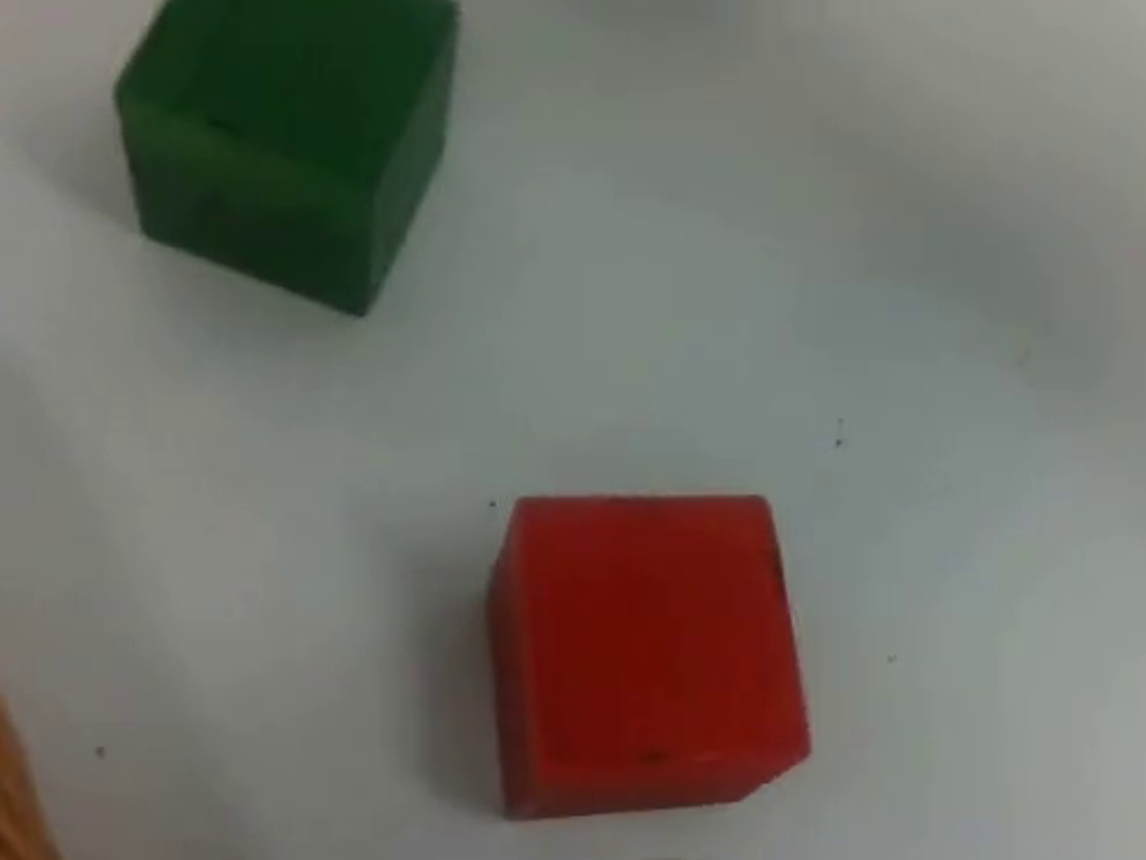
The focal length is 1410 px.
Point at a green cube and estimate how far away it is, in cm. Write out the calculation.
Pixel: (287, 132)
Edge pixels: (135, 53), (435, 169)
Apparent span = sqrt((435 - 135)**2 + (169 - 53)**2) = 322 px
Real span ~ 6.4 cm
Distance = focal length * real span / apparent span = 1410 * 6.4 / 322 = 28.0 cm
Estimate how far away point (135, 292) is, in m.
0.29
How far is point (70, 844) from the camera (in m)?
0.25
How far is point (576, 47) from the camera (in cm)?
34.7
